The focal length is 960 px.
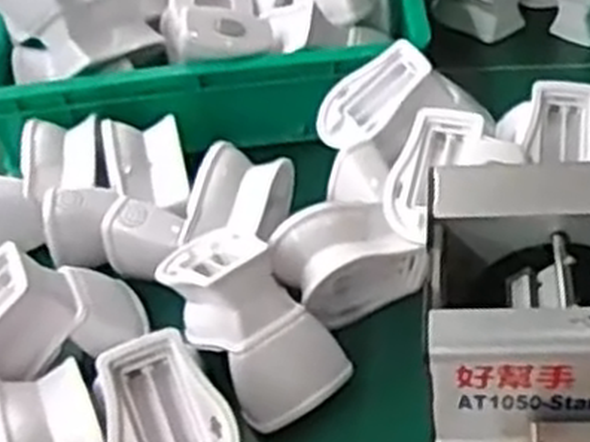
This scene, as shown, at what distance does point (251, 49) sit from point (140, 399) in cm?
28.4

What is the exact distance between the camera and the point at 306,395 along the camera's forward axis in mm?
550

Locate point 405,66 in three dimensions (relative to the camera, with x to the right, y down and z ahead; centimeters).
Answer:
(7.7, -10.7, 66.0)

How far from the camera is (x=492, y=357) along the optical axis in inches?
15.59

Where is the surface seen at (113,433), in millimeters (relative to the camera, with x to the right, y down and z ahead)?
(-89, 106, 487)

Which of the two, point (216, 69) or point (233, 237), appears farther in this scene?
point (216, 69)

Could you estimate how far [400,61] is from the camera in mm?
662

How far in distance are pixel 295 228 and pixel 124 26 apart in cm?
24.2

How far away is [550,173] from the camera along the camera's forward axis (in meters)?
0.47

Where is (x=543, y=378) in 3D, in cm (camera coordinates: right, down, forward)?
(10.5, 6.7, 39.9)

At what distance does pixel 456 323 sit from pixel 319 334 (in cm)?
15.8

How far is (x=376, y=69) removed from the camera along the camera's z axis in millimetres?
666

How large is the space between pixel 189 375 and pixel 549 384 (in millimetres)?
192

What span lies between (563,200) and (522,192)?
2.1 centimetres

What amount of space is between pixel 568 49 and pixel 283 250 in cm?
39.0

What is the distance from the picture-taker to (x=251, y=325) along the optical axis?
54.1cm

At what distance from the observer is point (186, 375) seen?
50.4cm

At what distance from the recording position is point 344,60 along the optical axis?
2.266ft

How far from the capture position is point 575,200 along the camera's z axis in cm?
46.0
